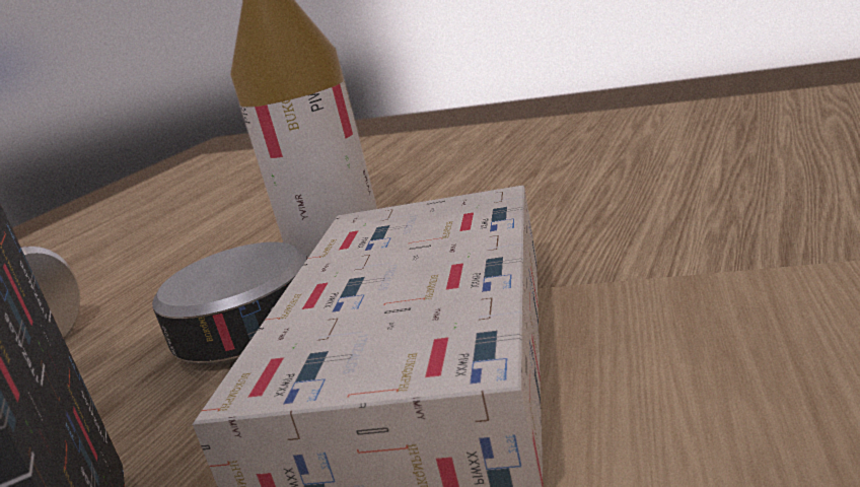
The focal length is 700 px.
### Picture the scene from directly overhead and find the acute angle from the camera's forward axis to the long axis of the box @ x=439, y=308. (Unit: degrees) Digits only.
12

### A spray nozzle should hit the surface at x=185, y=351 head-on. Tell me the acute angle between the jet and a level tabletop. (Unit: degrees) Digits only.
0

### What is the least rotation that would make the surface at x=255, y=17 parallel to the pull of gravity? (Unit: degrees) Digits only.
27

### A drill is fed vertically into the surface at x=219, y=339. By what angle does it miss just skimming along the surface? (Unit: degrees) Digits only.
0

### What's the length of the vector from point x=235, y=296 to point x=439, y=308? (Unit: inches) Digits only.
5

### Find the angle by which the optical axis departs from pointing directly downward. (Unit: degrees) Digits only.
69

